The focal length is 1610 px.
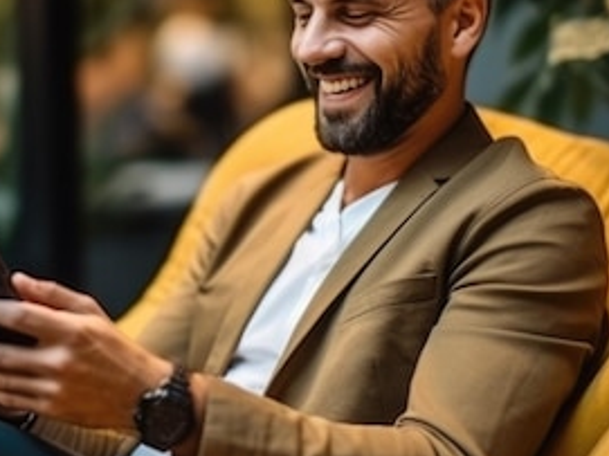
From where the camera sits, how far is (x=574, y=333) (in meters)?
1.72

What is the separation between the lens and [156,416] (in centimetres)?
151

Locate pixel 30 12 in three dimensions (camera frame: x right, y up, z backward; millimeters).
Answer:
(-560, 442, -3268)

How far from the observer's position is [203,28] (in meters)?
5.36

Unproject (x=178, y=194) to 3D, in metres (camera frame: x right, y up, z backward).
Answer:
(-0.36, 0.10, -4.64)

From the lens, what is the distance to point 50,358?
149 cm

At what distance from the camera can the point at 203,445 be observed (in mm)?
1495

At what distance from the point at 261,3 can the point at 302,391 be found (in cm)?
329

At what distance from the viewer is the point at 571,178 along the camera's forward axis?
84.8 inches

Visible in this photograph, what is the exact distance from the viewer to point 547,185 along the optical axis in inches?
69.8

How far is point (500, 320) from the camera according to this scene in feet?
5.48

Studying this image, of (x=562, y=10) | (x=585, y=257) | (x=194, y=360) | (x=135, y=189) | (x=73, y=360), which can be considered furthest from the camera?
(x=135, y=189)

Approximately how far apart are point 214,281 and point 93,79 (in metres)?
2.52

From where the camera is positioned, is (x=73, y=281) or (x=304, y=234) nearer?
(x=304, y=234)

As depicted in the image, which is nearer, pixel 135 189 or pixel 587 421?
pixel 587 421

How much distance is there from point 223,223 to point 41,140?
4.06 ft

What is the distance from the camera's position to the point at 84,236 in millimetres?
3416

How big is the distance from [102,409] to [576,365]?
52cm

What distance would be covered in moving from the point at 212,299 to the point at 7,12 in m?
1.69

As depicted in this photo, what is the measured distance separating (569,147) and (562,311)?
1.83ft

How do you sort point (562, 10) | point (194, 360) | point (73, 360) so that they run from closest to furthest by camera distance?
point (73, 360) → point (194, 360) → point (562, 10)

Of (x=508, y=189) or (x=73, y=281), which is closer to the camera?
(x=508, y=189)

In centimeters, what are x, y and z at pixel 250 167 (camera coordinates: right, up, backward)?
(-8, 9, -247)
